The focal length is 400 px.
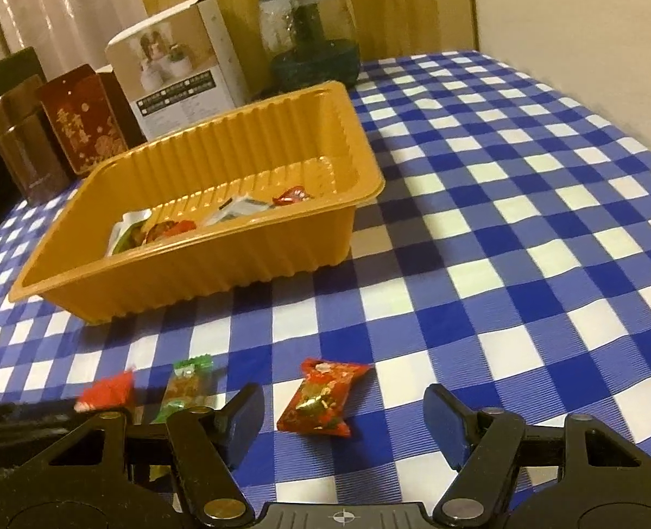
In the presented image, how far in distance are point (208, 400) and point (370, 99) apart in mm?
413

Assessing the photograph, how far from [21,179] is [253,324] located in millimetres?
536

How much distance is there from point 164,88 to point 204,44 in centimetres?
7.7

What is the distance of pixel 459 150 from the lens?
34.5 cm

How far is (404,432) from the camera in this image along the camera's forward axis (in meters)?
0.17

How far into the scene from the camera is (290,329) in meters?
0.23

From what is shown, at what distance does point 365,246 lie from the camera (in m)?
0.27

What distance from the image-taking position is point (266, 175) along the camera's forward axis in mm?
383

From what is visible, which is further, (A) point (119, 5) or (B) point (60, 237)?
(A) point (119, 5)

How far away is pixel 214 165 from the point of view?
15.15 inches

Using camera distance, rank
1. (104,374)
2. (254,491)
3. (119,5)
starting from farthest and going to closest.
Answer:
(119,5), (104,374), (254,491)

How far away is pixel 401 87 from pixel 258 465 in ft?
1.58

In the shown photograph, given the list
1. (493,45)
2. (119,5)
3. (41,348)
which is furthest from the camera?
(119,5)

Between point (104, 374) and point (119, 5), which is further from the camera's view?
point (119, 5)

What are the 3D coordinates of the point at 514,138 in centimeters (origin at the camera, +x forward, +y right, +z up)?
(34.4, 17.8, 12.3)

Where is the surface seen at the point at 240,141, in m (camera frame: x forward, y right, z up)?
(0.373, -0.082, 0.119)

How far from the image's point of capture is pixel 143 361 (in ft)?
0.80

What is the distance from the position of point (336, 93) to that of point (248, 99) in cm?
28.2

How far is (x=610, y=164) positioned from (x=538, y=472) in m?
0.29

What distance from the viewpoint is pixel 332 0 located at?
0.44 meters

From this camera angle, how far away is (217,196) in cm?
38.0

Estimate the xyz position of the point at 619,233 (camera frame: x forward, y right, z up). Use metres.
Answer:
(0.226, 0.201, 0.025)

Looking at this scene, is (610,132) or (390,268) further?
(610,132)
